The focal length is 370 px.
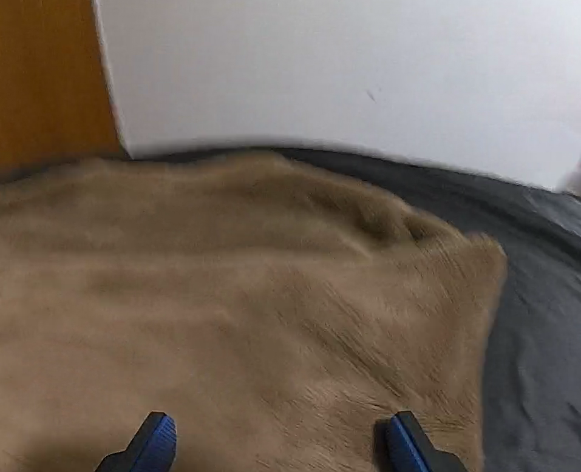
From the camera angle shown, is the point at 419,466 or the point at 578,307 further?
the point at 578,307

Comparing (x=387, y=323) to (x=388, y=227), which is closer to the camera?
(x=387, y=323)

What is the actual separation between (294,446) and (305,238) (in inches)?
5.59

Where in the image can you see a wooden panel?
[19,30]

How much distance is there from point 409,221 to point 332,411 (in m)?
0.153

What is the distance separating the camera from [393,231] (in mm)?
234

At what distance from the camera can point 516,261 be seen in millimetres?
226

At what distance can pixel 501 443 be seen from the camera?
118 mm

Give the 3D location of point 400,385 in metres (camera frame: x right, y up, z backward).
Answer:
(0.041, -0.053, -0.124)

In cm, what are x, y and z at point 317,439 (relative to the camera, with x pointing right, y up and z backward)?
(0.9, -6.4, -10.7)

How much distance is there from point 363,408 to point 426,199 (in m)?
0.225

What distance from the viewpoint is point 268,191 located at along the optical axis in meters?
0.277

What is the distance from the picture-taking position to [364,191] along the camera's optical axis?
256mm

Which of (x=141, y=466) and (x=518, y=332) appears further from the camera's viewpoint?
(x=518, y=332)

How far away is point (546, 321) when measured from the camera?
175 mm

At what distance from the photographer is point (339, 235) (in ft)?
0.770

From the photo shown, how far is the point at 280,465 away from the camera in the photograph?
9.9 centimetres

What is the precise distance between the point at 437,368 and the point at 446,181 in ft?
0.782
